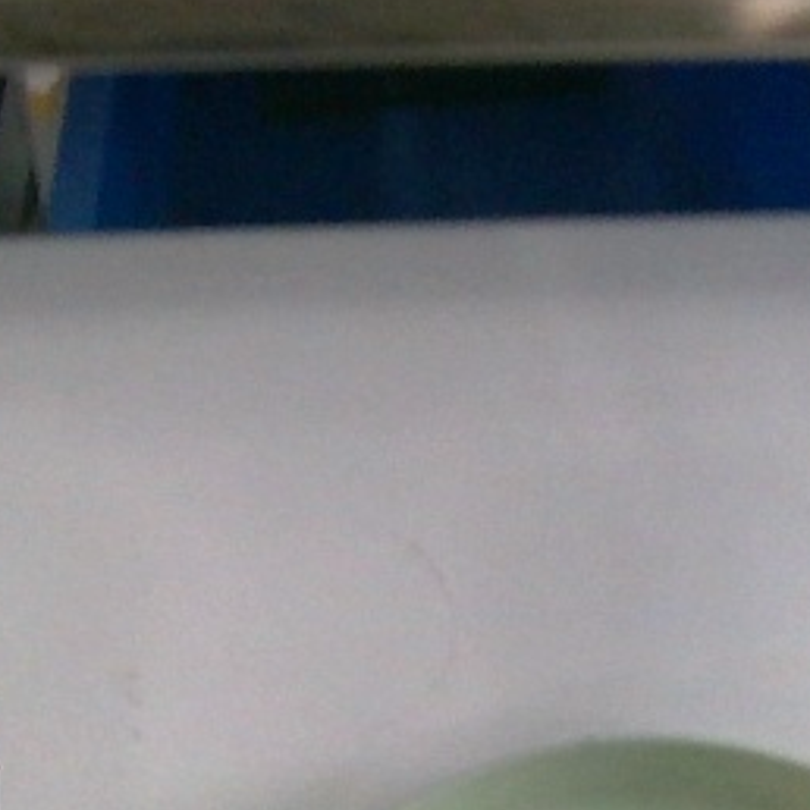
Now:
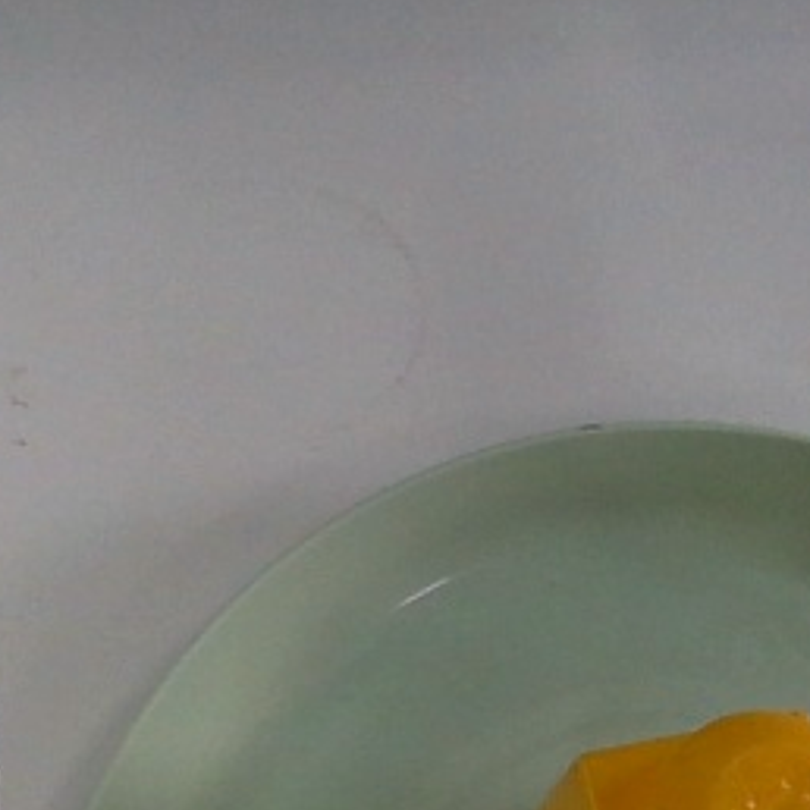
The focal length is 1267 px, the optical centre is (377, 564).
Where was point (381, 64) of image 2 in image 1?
[421, 417]
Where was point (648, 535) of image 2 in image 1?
out of view
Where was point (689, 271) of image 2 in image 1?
[666, 594]
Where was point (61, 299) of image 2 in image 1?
[167, 613]
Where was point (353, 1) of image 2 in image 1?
[398, 364]
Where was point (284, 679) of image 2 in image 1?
out of view
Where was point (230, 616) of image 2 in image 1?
out of view
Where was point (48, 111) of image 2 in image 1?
[156, 454]
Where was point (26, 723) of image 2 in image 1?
out of view
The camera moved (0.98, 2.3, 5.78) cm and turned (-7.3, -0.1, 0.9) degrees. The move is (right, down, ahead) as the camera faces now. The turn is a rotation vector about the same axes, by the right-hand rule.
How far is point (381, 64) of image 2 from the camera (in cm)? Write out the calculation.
In image 1: (421, 417)
Lens distortion: small
With the camera's turn undone = (421, 417) rotated by (7.3, 0.1, -0.9) degrees = (421, 249)
Disparity in y = 249 - 64 = 185 px
Pixels from centre = 249 - 564 = -315 px
Depth = (focal length * move down - pixels from centre * move ahead) / disparity = (1267 * 2.3 - (-315) * 5.78) / 185 = (2914.1 - (-1820.7)) / 185 = 4734.8 / 185 = 25.6 cm
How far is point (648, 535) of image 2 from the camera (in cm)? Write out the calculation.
In image 1: out of view, so can't triangulate
Estimated depth: about 20.0 cm
